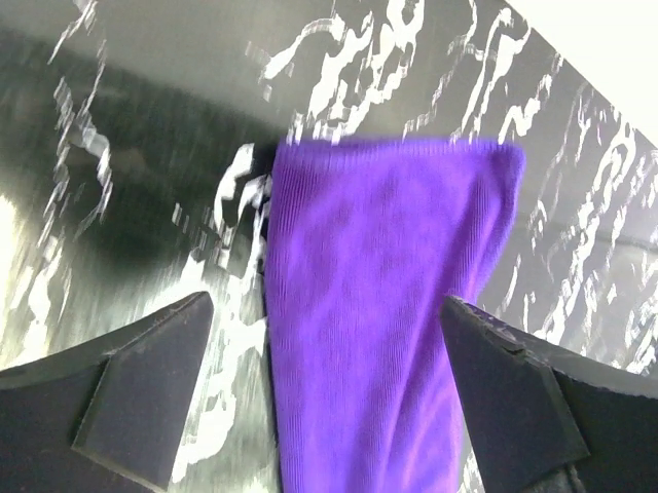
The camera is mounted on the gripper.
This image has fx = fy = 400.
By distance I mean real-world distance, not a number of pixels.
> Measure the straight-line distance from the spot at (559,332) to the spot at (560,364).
approximately 0.307 meters
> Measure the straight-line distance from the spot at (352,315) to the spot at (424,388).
approximately 0.085 meters
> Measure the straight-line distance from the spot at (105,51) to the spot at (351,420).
approximately 0.220 meters
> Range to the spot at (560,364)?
approximately 0.081 meters
